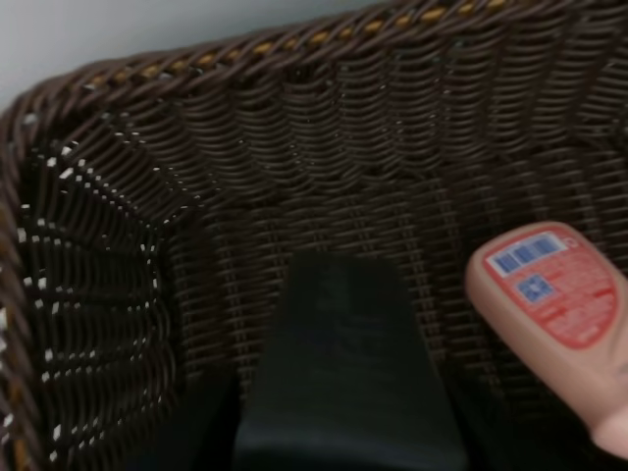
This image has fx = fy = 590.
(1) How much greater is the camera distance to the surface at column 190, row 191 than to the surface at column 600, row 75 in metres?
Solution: 0.038
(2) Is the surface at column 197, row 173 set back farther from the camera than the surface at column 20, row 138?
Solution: yes
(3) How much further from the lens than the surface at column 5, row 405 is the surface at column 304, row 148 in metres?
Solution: 0.073
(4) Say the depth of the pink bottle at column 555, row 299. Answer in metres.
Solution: 0.224
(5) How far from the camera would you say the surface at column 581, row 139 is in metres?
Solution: 0.272
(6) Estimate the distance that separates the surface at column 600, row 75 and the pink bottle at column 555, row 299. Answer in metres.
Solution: 0.090
